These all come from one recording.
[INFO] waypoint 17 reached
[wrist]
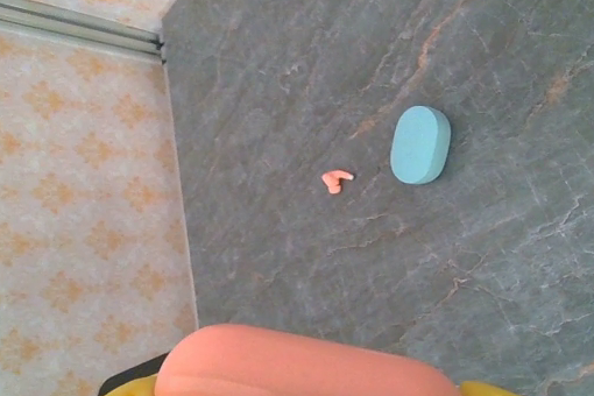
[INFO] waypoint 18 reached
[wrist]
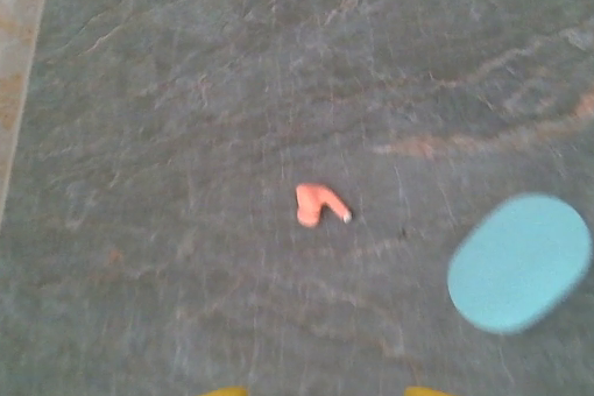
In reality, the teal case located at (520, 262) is four centimetres wide.
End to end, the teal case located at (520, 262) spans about six centimetres.
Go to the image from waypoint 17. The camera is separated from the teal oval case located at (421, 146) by thirty-four centimetres.
